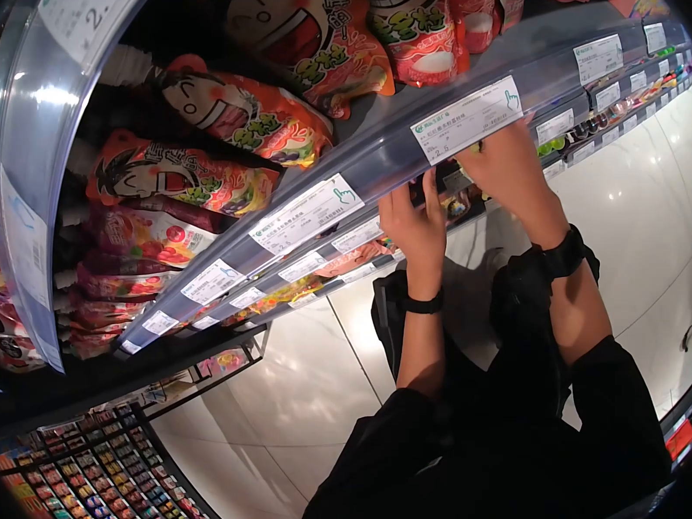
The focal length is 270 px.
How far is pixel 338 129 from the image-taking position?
192 millimetres

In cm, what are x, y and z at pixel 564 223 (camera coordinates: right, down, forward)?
(22.3, -3.4, 20.3)

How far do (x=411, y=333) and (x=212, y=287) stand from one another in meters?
0.28

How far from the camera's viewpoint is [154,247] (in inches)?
7.78

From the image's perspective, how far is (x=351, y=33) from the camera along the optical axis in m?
0.10

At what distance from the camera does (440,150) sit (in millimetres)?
187

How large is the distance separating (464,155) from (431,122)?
0.07 metres

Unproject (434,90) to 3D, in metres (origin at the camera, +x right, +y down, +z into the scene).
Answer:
(0.066, -0.124, 0.160)

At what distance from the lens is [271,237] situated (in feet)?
0.77

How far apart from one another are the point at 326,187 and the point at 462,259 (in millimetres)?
683

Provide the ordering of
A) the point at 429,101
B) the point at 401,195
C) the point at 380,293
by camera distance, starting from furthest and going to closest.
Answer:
1. the point at 380,293
2. the point at 401,195
3. the point at 429,101

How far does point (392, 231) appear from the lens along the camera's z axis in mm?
319

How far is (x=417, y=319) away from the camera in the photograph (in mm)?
366

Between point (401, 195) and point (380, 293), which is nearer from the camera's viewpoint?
point (401, 195)

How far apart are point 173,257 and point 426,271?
29.0 cm

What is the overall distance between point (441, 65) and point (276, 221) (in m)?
0.18

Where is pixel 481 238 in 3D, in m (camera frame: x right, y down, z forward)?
(0.414, -0.062, 0.744)

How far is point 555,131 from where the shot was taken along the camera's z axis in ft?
1.03

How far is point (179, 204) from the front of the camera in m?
0.19

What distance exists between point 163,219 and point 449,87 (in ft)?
0.82

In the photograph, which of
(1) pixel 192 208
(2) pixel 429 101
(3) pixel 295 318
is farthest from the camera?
(3) pixel 295 318

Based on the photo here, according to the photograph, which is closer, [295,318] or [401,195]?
[401,195]
